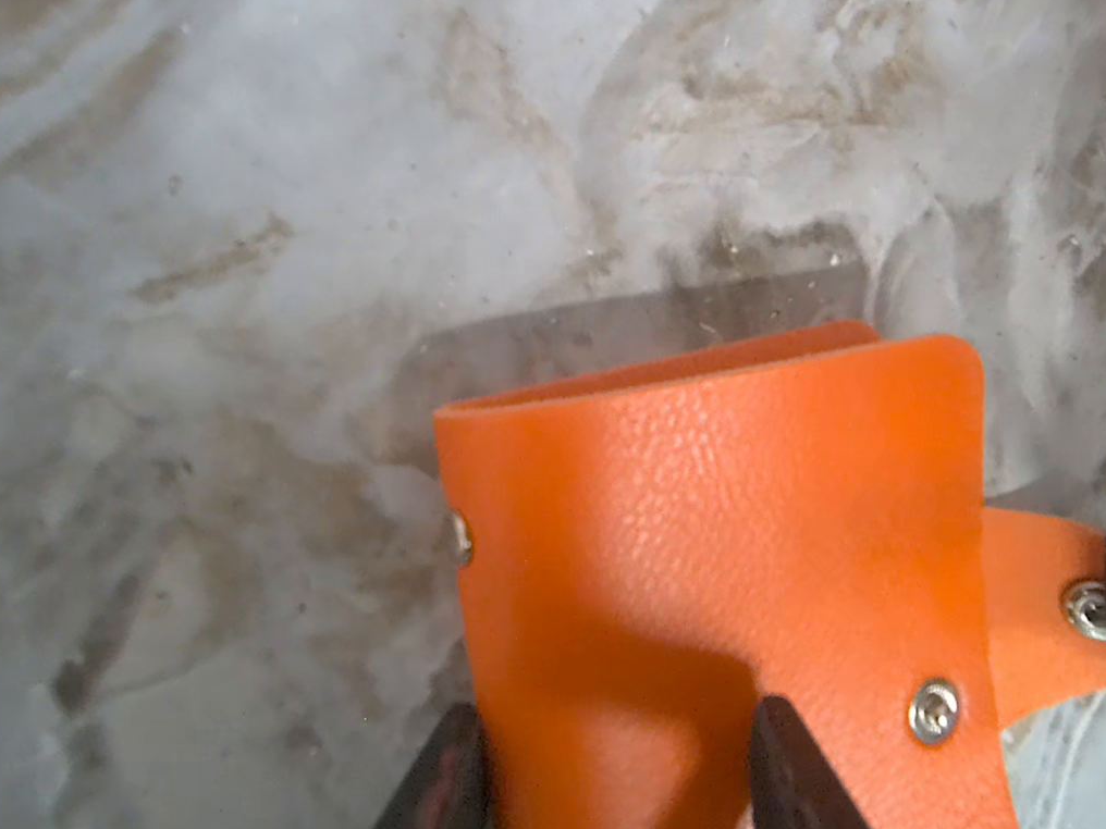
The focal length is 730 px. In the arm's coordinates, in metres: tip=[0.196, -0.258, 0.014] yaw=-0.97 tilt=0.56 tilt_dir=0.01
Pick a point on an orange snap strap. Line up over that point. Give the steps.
Orange snap strap: at (1044, 607)
Where the gripper would land: (608, 758)
Offset right in the picture ≈ 0.071 m
Offset up in the picture ≈ 0.011 m
Picture right, in the arm's axes = (cos(yaw), sin(yaw)) = (cos(-0.97), sin(-0.97)) = (0.565, -0.825)
Picture up, in the arm's axes = (-sin(yaw), cos(yaw)) = (0.825, 0.565)
Move = offset right · picture right + offset up · picture up = 0.071 · (0.565, -0.825) + 0.011 · (0.825, 0.565) = (0.049, -0.052) m
Goal = tip + move = (0.196, -0.258) + (0.049, -0.052) = (0.245, -0.310) m
Length of the move = √(0.049² + (-0.052)²) = 0.071 m
Lined up before the move (within 0.02 m)? 0.071 ≥ 0.02, so no
